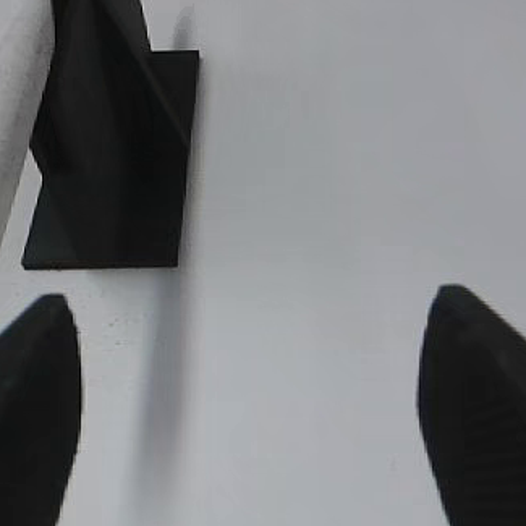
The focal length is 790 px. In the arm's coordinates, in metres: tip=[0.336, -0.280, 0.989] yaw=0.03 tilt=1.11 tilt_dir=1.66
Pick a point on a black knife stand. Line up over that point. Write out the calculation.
Black knife stand: at (114, 141)
Going straight down, the gripper lands: below the picture
Gap right in the picture ≈ -0.084 m
Gap up in the picture ≈ 0.213 m
Picture right, in the arm's axes = (cos(yaw), sin(yaw)) = (cos(0.03), sin(0.03)) = (1.000, 0.030)
Picture up, in the arm's axes = (-sin(yaw), cos(yaw)) = (-0.030, 1.000)
Move = gap right * picture right + gap up * picture up = -0.084 * (1.000, 0.030) + 0.213 * (-0.030, 1.000) = (-0.090, 0.210) m
New position = tip + move = (0.336, -0.280) + (-0.090, 0.210) = (0.246, -0.070) m
Length of the move = sqrt((-0.090)^2 + 0.210^2) = 0.228 m
Lined up before the move (within 0.02 m)? 0.228 >= 0.02, so no
